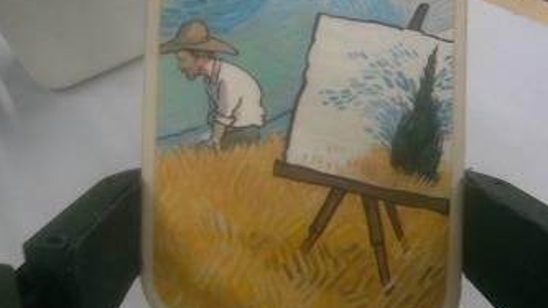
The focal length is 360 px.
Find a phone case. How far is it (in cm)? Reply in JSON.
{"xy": [303, 109], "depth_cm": 7.6}
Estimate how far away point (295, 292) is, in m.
0.077
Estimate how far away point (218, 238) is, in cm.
7.7
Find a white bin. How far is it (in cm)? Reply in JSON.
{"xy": [65, 7], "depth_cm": 23.0}
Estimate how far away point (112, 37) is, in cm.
26.4
